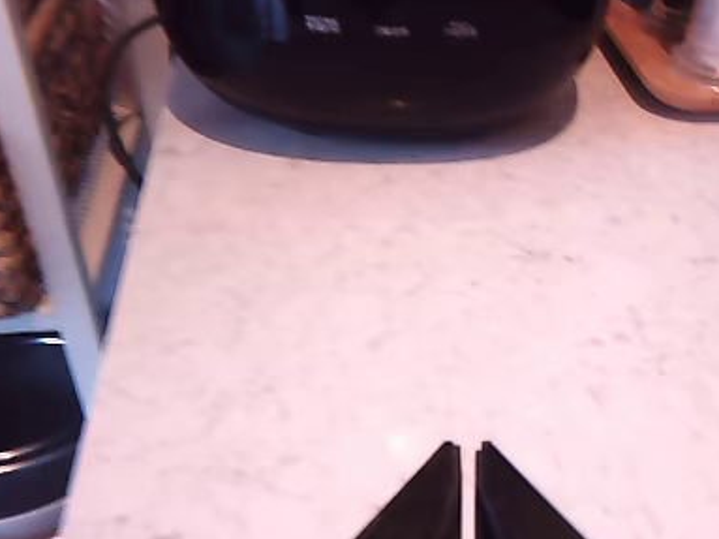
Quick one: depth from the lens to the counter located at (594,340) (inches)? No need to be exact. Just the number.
13
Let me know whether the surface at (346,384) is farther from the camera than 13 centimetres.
yes
